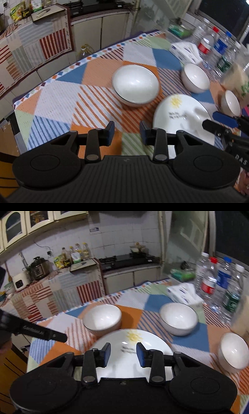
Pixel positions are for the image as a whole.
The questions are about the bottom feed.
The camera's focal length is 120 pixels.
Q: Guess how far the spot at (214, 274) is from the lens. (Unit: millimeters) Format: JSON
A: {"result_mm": 316}
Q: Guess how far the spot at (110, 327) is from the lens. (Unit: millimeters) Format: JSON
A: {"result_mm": 305}
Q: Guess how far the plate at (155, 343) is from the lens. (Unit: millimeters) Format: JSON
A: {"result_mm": 275}
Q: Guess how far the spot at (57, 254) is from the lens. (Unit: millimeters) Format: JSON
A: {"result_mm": 1132}
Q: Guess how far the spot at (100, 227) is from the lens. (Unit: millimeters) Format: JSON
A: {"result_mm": 1132}
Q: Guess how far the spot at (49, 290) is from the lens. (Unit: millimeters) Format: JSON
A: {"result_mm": 992}
